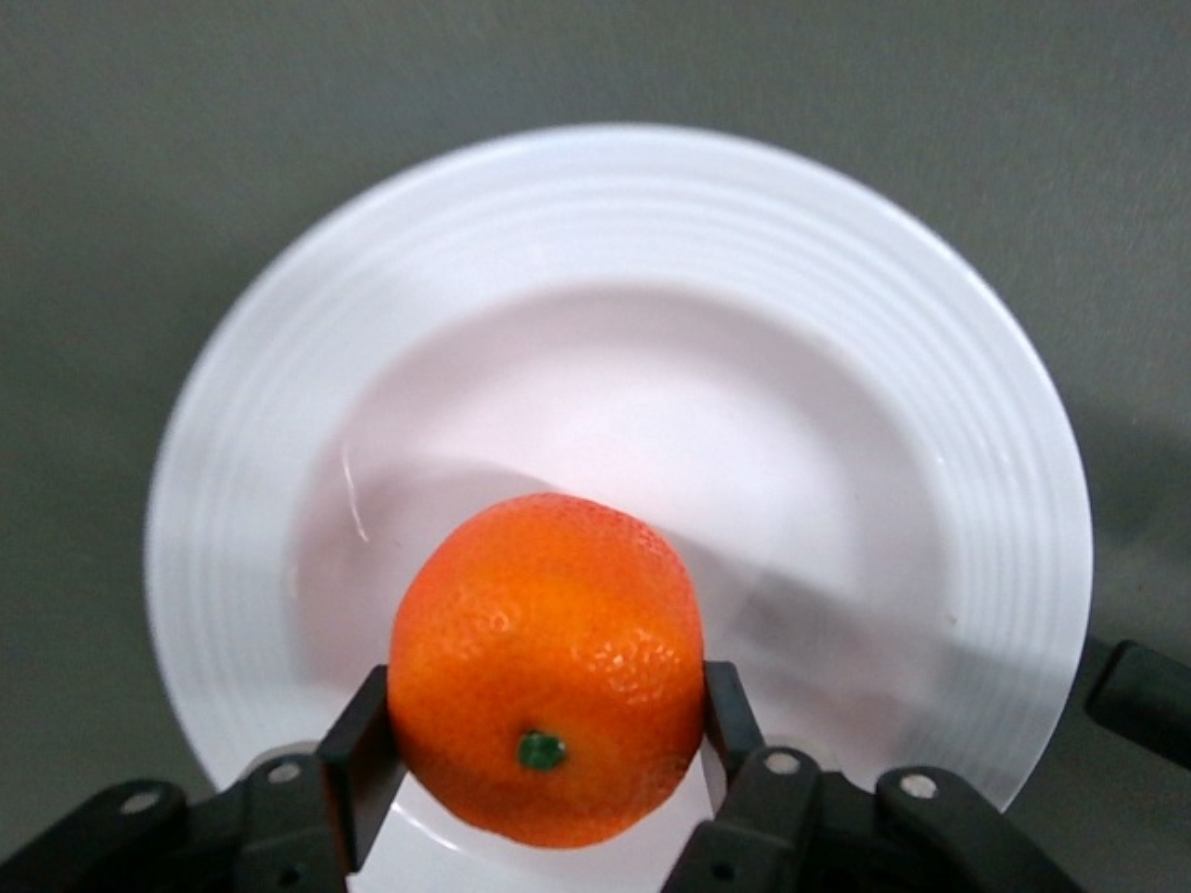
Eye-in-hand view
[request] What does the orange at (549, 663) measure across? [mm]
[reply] 61
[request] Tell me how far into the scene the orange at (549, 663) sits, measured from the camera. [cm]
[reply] 12.9
